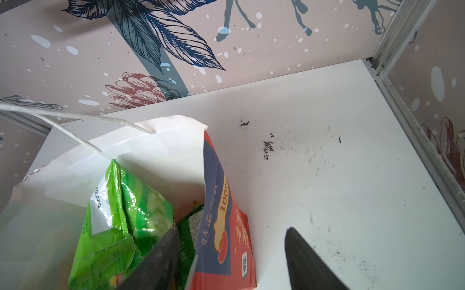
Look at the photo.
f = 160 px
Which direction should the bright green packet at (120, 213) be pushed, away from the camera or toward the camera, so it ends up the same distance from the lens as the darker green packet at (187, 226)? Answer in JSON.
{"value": "away from the camera"}
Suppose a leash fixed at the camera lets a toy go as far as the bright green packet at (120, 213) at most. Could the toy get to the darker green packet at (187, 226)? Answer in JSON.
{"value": "no"}
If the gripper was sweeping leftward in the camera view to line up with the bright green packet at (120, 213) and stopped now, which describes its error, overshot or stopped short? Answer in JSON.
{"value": "stopped short"}
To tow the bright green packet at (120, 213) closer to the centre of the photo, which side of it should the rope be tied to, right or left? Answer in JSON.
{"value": "right"}
